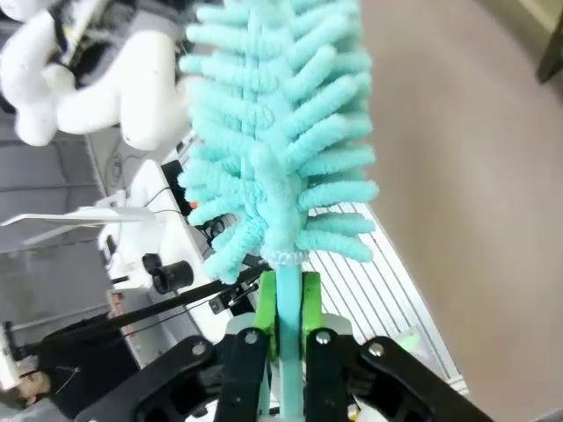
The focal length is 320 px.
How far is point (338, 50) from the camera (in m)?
0.093
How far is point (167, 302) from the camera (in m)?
0.486
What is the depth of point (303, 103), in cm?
9.5
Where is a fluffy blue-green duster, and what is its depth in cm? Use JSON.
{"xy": [278, 113], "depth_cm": 9.5}
